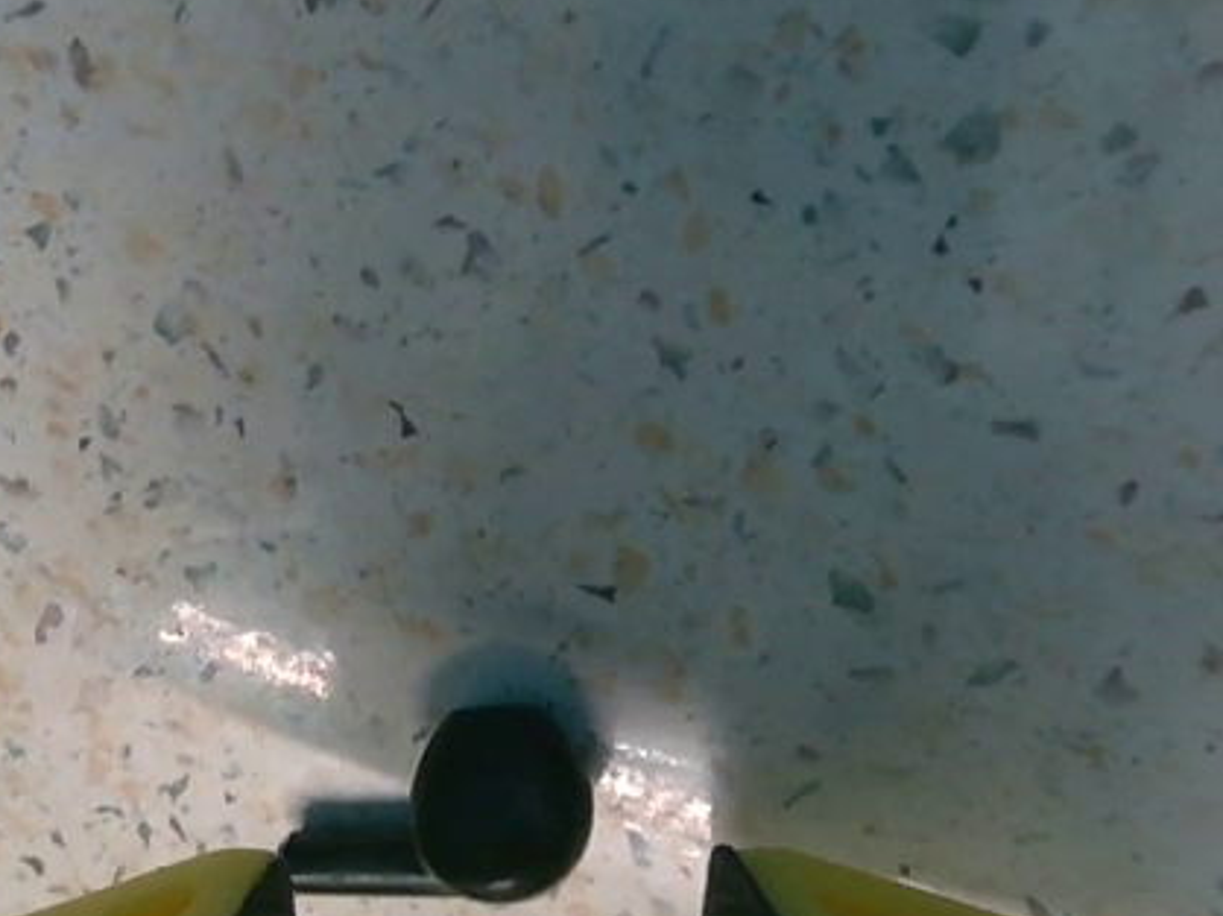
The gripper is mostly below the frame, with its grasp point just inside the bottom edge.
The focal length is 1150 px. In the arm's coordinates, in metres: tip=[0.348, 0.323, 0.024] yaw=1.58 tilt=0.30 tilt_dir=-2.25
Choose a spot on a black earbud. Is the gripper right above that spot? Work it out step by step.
Black earbud: at (498, 803)
Going straight down, the gripper lands at: (507, 881)
Offset right in the image ≈ -0.001 m
Offset up in the image ≈ 0.006 m
Image right, in the arm's axes = (cos(yaw), sin(yaw)) = (cos(1.58), sin(1.58)) = (-0.009, 1.000)
Image up, in the arm's axes = (-sin(yaw), cos(yaw)) = (-1.000, -0.009)
Move = offset right · image right + offset up · image up = -0.001 · (-0.009, 1.000) + 0.006 · (-1.000, -0.009) = (-0.006, -0.001) m
Goal = tip + move = (0.348, 0.323) + (-0.006, -0.001) = (0.342, 0.322) m
Distance to move = √((-0.006)² + (-0.001)²) = 0.006 m
Lined up (within 0.02 m)? 0.006 < 0.02, so yes
